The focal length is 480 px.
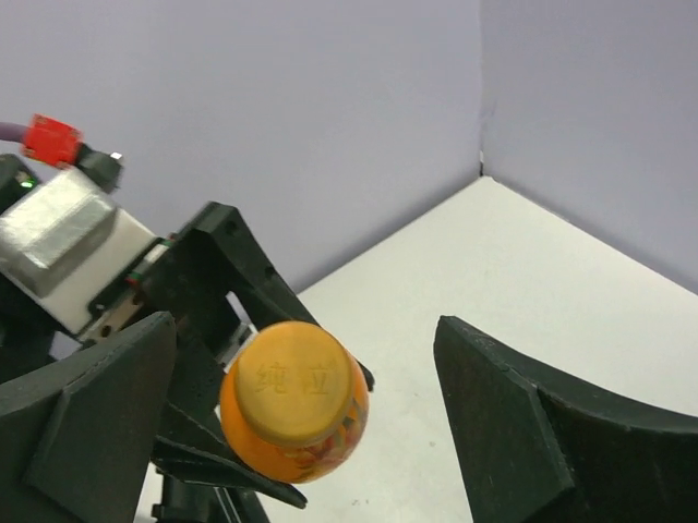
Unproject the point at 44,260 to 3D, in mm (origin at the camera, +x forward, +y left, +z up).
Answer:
(166, 113, 0)

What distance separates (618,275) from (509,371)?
807 millimetres

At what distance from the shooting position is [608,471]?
0.065 m

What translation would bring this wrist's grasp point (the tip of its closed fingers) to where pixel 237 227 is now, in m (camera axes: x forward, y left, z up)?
(0.090, 0.043, 0.036)

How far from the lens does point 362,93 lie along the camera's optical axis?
73.9cm

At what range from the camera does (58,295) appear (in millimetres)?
193

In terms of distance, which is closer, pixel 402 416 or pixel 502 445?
pixel 502 445

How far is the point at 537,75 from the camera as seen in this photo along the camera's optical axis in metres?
0.772

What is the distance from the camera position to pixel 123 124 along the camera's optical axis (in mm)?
555

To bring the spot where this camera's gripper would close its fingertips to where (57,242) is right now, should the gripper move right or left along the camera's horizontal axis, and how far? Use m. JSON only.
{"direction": "left", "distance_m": 0.095}

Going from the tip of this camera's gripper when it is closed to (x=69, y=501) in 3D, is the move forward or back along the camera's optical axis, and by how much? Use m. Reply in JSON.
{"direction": "back", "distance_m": 0.069}

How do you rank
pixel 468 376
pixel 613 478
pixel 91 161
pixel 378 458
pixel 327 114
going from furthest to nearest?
1. pixel 327 114
2. pixel 378 458
3. pixel 91 161
4. pixel 468 376
5. pixel 613 478

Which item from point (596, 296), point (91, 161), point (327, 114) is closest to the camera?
point (91, 161)

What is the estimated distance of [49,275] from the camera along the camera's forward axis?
0.572 feet

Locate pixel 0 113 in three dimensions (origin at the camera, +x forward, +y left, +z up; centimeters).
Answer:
(47.4, 37.3, 15.8)

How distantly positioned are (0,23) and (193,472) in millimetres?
479

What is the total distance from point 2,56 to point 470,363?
0.559m

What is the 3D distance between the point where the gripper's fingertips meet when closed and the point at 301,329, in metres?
0.013

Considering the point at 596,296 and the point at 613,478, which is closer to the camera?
the point at 613,478

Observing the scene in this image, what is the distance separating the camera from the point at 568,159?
816 millimetres

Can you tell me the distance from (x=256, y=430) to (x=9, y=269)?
0.365 feet

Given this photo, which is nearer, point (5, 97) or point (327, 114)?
point (5, 97)

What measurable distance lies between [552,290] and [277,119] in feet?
1.698

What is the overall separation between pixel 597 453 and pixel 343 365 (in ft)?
0.323

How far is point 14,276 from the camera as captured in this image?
6.67 inches

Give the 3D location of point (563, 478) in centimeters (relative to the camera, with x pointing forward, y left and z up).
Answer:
(7.5, -3.3, -3.4)

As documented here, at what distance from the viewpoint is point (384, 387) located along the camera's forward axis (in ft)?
2.402
